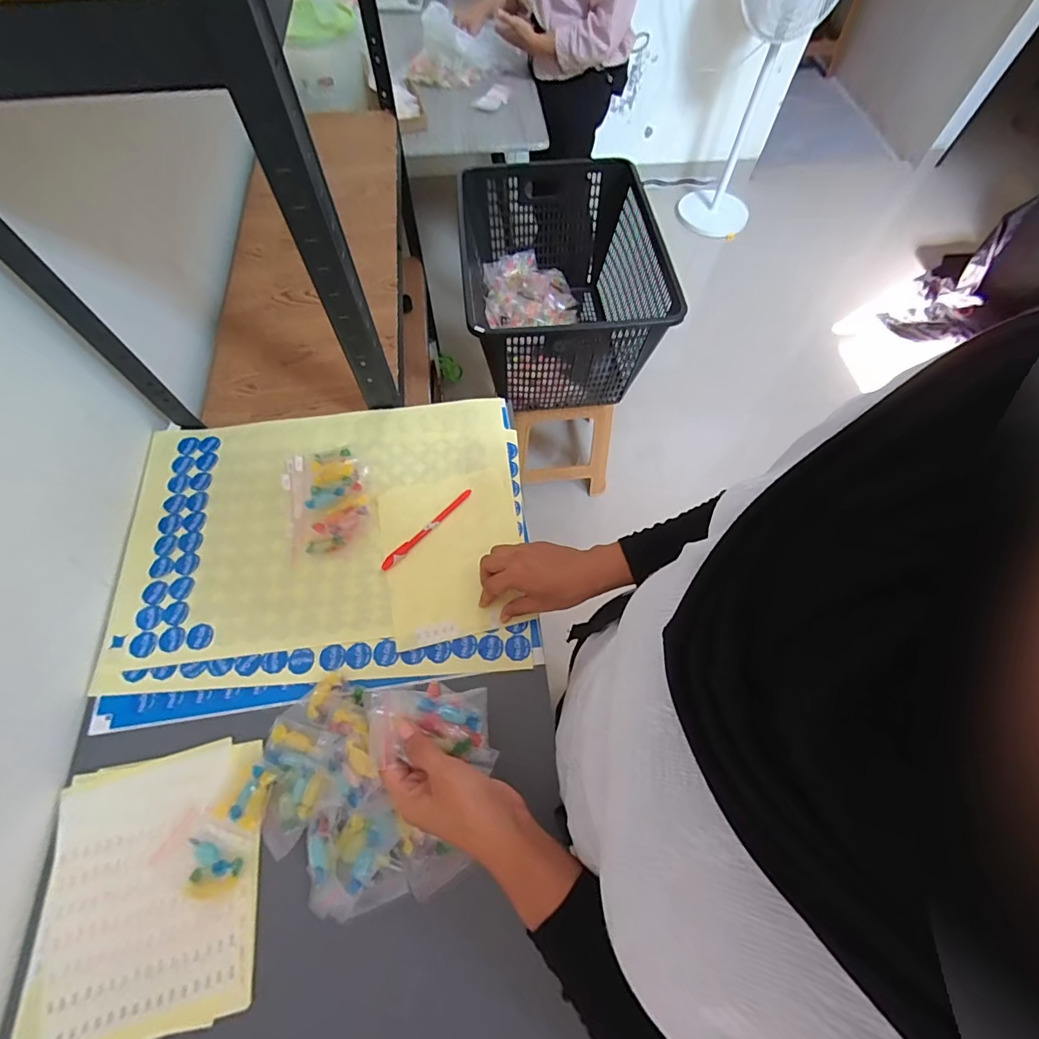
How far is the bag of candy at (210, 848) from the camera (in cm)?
42.3
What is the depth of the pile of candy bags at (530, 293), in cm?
116.2
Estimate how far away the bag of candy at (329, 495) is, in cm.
56.5
